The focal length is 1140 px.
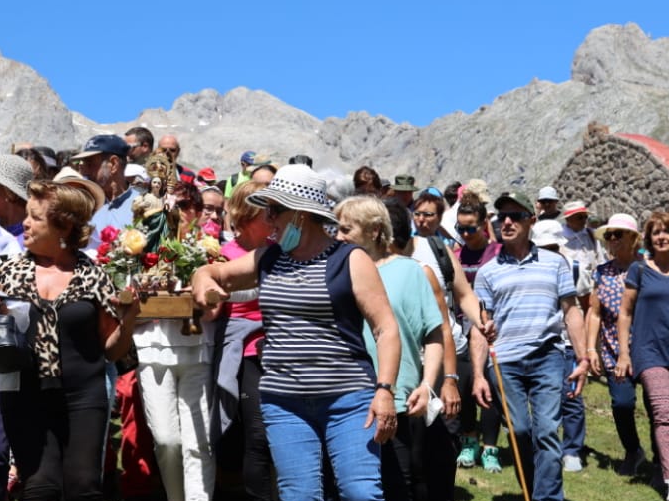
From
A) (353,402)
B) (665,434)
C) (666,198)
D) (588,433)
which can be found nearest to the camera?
(353,402)

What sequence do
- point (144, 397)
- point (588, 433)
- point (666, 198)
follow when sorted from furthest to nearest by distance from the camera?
point (666, 198) > point (588, 433) > point (144, 397)

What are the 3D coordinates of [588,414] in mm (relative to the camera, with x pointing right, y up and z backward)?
(2762, -1785, -12733)

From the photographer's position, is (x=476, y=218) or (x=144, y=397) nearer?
(x=144, y=397)

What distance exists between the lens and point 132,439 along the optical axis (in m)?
7.64

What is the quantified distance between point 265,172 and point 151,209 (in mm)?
3137

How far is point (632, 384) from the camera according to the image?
992 centimetres

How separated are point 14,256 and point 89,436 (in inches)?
40.0

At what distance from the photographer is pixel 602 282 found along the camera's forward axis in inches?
440

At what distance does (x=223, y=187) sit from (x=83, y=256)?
5.37 meters

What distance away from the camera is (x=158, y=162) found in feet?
32.9

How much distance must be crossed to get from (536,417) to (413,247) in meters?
1.56

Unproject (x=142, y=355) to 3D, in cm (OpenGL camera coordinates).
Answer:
(-118, -64, -698)

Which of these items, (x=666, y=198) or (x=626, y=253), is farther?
(x=666, y=198)

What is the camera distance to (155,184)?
32.6 ft

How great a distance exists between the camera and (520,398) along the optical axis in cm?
842

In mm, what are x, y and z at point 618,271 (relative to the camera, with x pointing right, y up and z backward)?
(2686, -190, -11006)

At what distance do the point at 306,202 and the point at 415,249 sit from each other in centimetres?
269

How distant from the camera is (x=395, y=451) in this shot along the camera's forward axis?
6079mm

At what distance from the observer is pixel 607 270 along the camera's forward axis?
11206mm

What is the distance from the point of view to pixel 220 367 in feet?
23.9

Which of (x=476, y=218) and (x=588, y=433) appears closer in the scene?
(x=476, y=218)

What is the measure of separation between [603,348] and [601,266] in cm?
208
